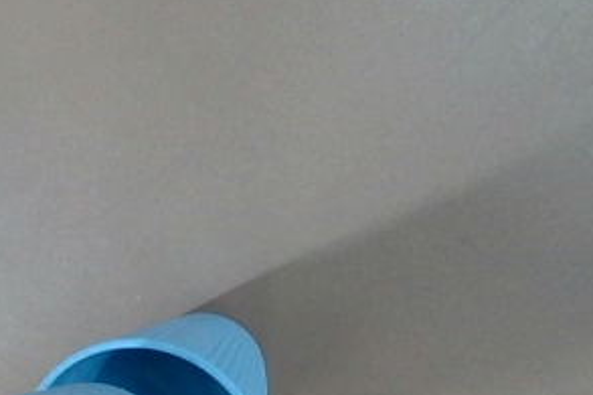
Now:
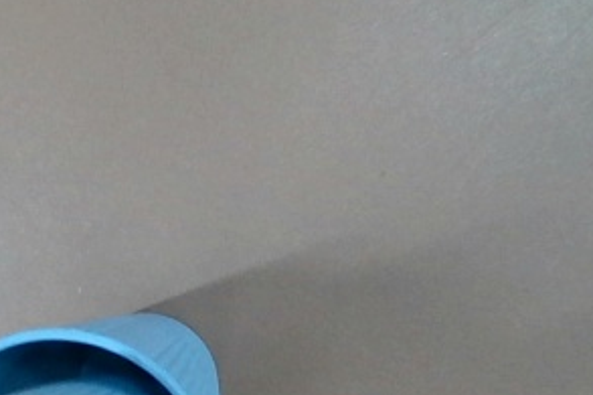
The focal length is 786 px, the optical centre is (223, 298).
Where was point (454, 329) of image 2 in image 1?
[467, 305]
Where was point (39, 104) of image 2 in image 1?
[88, 142]
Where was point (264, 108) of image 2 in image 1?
[282, 127]
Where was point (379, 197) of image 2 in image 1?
[391, 196]
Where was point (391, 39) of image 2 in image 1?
[389, 56]
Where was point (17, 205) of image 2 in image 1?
[77, 231]
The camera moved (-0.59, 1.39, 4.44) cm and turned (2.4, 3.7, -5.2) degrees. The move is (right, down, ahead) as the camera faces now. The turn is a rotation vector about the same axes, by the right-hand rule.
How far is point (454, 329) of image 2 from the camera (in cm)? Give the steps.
In image 1: (467, 305)
Lens distortion: small
Corrected for the turn = (467, 305) rotated by (-2.4, -3.7, 5.2) degrees = (410, 357)
Shift in x = 410 - 454 = -44 px
Pixels from centre = 410 - 223 = 187 px
Depth = (focal length · move right - pixels from centre · move ahead) / shift = (786 · (-0.59) - 187 · 4.44) / (-44) = (-463.74 - 830.28) / (-44) = -1294.02 / (-44) = 29.4 cm
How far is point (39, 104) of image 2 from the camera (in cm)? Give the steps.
In image 1: (88, 142)
Lens distortion: small
Corrected for the turn = (88, 142) rotated by (-2.4, -3.7, 5.2) degrees = (50, 160)
Shift in y = 160 - 104 = 56 px
Pixels from centre = 160 - 298 = -138 px
Depth = (focal length · move down - pixels from centre · move ahead) / shift = (786 · 1.39 - (-138) · 4.44) / 56 = (1092.54 - (-612.72)) / 56 = 1705.26 / 56 = 30.5 cm
